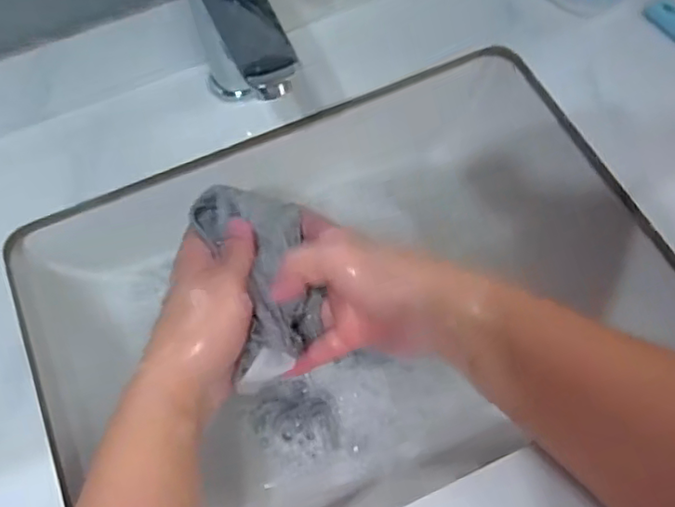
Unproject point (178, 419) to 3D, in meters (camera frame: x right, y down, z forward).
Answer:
(-0.090, 0.094, 0.335)

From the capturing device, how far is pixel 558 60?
50.8cm

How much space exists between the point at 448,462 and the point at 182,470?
199 mm

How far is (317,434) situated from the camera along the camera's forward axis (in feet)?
1.50

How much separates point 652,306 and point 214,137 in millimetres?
359

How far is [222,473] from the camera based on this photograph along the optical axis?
0.45 m

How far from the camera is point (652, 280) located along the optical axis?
17.16 inches

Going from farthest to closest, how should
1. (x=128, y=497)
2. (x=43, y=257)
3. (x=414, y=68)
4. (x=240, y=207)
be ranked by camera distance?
(x=414, y=68)
(x=43, y=257)
(x=240, y=207)
(x=128, y=497)

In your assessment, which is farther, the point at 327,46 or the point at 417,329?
the point at 327,46

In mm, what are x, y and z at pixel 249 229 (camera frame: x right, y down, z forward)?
(-59, -16, 405)

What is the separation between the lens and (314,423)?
0.46m

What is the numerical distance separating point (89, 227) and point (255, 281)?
20.1cm

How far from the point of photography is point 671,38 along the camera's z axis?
1.654 ft

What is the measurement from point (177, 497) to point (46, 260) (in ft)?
0.84

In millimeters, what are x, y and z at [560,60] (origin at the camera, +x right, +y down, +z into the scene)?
(183, -158, 509)

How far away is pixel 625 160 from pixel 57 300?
0.45 meters

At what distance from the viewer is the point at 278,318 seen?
0.39 metres

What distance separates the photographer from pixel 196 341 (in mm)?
354

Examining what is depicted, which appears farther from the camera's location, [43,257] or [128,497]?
[43,257]

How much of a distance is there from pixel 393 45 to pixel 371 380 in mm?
289

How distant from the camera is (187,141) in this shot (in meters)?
0.49

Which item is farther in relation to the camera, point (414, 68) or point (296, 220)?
point (414, 68)

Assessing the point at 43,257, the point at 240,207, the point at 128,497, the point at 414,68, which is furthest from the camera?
the point at 414,68
